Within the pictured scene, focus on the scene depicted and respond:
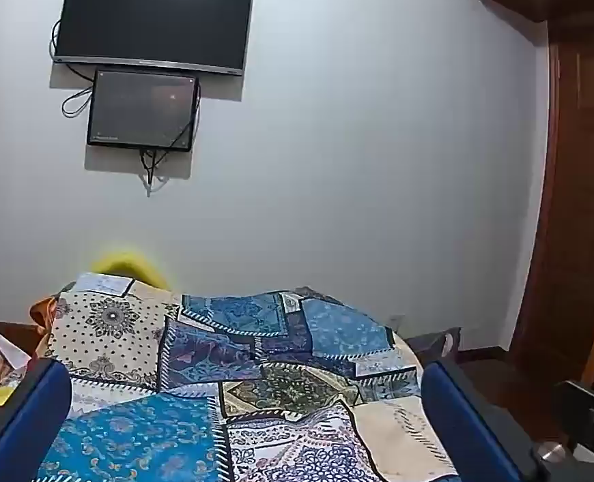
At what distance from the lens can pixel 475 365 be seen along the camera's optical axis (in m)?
2.195

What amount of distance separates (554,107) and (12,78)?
2674mm

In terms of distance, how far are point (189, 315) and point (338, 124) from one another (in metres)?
1.156

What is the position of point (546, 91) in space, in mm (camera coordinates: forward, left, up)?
(2022, -1478, 855)

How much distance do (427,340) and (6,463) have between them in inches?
77.37

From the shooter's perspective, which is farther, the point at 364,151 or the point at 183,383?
the point at 364,151

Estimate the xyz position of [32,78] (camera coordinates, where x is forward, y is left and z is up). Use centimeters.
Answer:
(131.8, 101.8, 65.0)

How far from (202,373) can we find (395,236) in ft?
4.430

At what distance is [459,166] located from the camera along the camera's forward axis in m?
1.980

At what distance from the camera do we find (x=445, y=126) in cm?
191.5

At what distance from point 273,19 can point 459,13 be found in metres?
1.023

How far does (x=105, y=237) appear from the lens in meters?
1.536

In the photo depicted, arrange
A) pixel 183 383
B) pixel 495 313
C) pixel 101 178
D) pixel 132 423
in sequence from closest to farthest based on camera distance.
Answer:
pixel 132 423
pixel 183 383
pixel 101 178
pixel 495 313

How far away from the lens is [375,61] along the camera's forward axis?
1744 mm

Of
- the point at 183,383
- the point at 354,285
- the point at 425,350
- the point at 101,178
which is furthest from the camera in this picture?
the point at 354,285

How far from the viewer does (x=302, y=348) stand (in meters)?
0.915

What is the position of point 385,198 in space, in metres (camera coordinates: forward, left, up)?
(1.880, -0.405, 0.195)

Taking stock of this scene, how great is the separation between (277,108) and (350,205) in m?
0.524

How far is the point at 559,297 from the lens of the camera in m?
1.902

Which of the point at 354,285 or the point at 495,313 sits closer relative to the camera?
the point at 354,285

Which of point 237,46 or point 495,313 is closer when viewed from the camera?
point 237,46

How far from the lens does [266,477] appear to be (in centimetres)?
40.9

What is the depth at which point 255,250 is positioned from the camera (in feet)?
5.708
